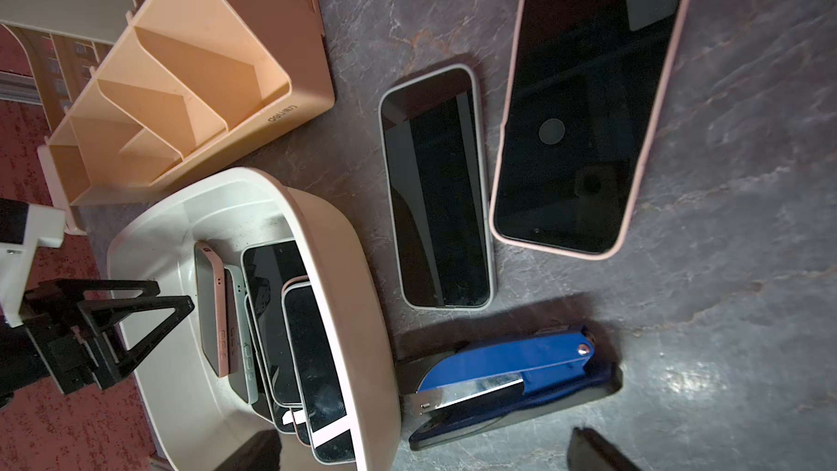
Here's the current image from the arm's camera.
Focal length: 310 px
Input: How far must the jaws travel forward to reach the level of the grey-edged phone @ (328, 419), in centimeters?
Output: Still 12.9 centimeters.
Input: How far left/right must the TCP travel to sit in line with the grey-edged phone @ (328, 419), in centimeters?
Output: Maybe 8.3 centimeters to the left.
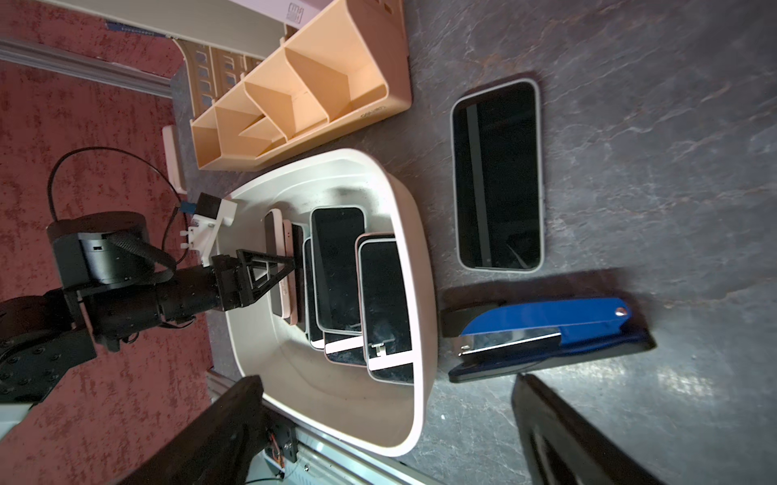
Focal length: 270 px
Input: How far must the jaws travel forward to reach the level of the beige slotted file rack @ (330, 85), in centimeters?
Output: Still 28.2 centimeters.
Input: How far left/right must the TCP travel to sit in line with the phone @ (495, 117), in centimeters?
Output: Maybe 9.4 centimeters to the right.
